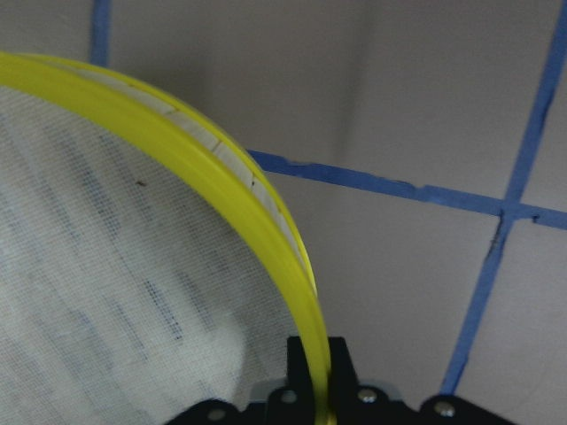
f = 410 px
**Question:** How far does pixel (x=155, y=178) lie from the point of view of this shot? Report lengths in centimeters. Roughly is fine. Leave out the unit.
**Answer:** 16

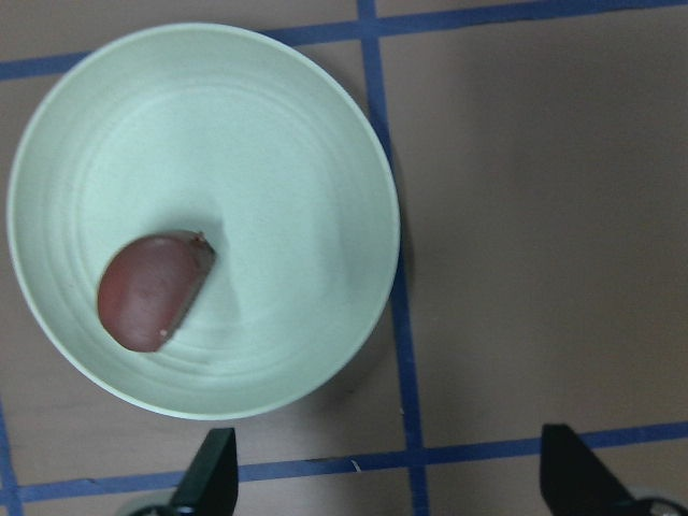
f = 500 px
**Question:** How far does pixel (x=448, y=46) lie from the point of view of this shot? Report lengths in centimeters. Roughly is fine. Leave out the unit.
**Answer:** 27

